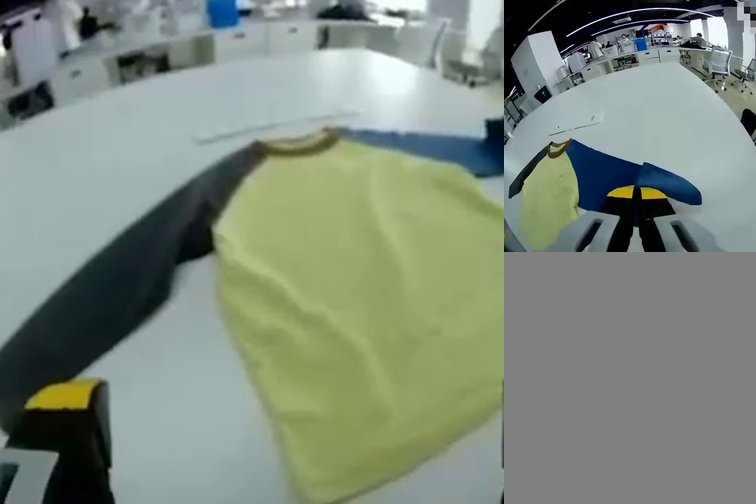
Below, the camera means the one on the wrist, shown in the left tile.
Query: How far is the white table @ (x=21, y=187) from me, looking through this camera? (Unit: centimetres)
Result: Approximately 49.6 centimetres
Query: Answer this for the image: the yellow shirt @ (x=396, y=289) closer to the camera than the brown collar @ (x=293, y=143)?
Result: Yes
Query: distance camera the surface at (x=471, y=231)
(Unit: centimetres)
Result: Approximately 29.8 centimetres
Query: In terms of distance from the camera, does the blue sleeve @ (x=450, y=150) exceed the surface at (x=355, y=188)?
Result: Yes
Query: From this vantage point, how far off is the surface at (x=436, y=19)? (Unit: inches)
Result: Approximately 72.5 inches
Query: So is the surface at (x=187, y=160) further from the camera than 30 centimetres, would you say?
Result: Yes
